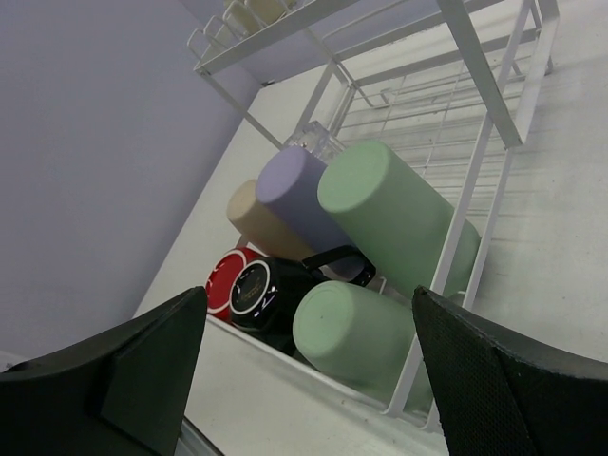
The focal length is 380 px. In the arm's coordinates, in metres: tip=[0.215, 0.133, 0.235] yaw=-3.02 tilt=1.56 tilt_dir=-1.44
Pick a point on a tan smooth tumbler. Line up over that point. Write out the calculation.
Tan smooth tumbler: pixel (262, 228)
Spot straight below the gripper: (500, 398)
Offset right in the image ≈ -0.147 m
Offset up in the image ≈ 0.167 m
Image right, in the arm's axes = (cos(yaw), sin(yaw)) = (cos(-3.02), sin(-3.02)) = (-0.993, -0.121)
Image up, in the arm's axes = (-sin(yaw), cos(yaw)) = (0.121, -0.993)
Move = offset right × image right + offset up × image up = -0.147 × (-0.993, -0.121) + 0.167 × (0.121, -0.993) = (0.166, -0.148) m
Goal = tip + move = (0.215, 0.133) + (0.166, -0.148) = (0.381, -0.015) m
Length of the move = √(0.166² + (-0.148)²) = 0.222 m
Lined up before moving (within 0.02 m)? 0.222 ≥ 0.02, so no
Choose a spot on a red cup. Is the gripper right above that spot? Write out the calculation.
Red cup: pixel (220, 280)
Spot straight below the gripper: (500, 398)
Offset right in the image ≈ -0.200 m
Offset up in the image ≈ 0.124 m
Image right, in the arm's axes = (cos(yaw), sin(yaw)) = (cos(-3.02), sin(-3.02)) = (-0.993, -0.121)
Image up, in the arm's axes = (-sin(yaw), cos(yaw)) = (0.121, -0.993)
Move = offset right × image right + offset up × image up = -0.200 × (-0.993, -0.121) + 0.124 × (0.121, -0.993) = (0.214, -0.099) m
Goal = tip + move = (0.215, 0.133) + (0.214, -0.099) = (0.429, 0.034) m
Length of the move = √(0.214² + (-0.099)²) = 0.236 m
Lined up (within 0.02 m)? 0.236 ≥ 0.02, so no
